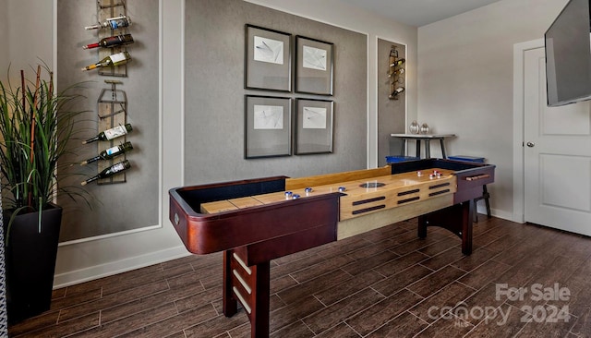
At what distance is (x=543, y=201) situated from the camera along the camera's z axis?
12.2 feet

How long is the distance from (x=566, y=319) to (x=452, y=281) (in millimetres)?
665

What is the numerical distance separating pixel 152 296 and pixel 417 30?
5.00 meters

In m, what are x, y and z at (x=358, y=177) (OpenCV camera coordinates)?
(0.51, 0.07, 2.48)

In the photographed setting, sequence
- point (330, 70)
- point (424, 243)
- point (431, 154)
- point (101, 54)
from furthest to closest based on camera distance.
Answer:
point (431, 154) → point (330, 70) → point (424, 243) → point (101, 54)

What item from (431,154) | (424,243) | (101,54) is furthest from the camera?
(431,154)

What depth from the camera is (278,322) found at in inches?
74.5

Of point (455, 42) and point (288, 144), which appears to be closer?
point (288, 144)

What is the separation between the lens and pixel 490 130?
13.4ft

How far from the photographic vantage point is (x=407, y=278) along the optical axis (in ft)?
7.97

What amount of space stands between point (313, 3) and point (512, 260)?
336 cm

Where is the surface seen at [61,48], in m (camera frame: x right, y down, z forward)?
(-1.73, -0.89, 2.28)

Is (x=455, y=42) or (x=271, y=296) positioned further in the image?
(x=455, y=42)

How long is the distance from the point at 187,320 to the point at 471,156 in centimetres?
406

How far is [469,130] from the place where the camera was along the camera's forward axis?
4301 millimetres

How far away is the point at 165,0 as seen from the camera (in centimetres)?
265

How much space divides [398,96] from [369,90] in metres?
0.64

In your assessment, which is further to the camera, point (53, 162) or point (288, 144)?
point (288, 144)

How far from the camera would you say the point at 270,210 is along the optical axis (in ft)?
4.75

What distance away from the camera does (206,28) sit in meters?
2.87

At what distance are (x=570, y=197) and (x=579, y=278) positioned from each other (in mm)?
1490

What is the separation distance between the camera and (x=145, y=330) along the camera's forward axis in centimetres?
183

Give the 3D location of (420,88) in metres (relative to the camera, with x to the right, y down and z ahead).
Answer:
(1.97, -1.27, 4.85)
